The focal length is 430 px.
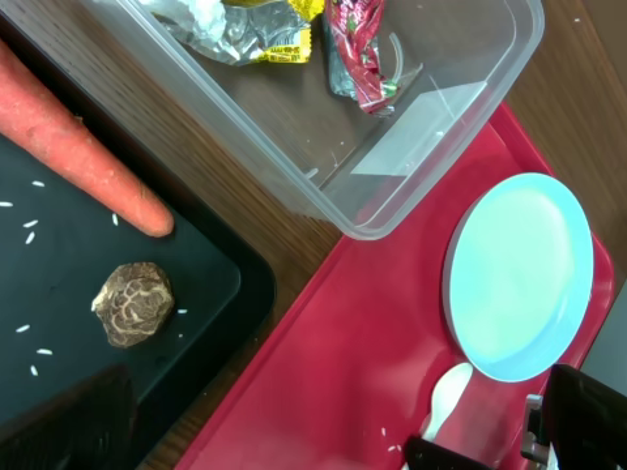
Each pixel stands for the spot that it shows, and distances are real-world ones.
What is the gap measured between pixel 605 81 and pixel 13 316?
0.54 meters

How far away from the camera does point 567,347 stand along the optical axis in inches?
16.30

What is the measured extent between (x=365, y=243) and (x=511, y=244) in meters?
0.15

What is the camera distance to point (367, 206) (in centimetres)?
21.9

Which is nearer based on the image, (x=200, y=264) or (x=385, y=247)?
(x=200, y=264)

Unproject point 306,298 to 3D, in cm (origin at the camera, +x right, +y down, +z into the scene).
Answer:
(-0.4, 4.4, 29.3)

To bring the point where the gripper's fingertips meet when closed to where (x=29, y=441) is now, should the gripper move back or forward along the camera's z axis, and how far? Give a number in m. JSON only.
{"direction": "back", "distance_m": 0.028}

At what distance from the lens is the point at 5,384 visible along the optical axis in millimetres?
230

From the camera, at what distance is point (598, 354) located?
43.4cm

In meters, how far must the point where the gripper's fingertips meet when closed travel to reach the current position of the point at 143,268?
0.17

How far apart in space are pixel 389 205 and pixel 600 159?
353mm

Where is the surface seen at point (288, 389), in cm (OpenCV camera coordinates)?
(-1.7, 10.7, 29.5)

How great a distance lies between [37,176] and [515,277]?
0.37 meters

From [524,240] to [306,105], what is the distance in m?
0.24

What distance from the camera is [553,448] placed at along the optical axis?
3.46 inches

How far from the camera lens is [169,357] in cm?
26.3

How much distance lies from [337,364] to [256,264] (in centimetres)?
11.2

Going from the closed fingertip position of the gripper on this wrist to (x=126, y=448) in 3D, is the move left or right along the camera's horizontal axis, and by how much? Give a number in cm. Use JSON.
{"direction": "left", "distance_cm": 4.7}

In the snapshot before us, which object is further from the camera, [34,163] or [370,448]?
[370,448]

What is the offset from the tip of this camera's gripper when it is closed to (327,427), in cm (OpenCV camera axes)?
(0.5, 10.8, 21.5)

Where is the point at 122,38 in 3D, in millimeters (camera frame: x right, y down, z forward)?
(-106, -109, 242)

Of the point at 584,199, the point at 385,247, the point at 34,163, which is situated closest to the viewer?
the point at 34,163

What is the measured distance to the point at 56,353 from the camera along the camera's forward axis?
0.782 feet

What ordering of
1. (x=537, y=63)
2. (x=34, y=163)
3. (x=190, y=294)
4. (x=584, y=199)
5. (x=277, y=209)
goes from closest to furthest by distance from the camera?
(x=34, y=163) < (x=190, y=294) < (x=277, y=209) < (x=537, y=63) < (x=584, y=199)

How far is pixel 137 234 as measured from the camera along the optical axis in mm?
250

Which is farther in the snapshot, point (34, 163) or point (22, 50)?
point (34, 163)

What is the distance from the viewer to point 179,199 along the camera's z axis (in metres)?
0.24
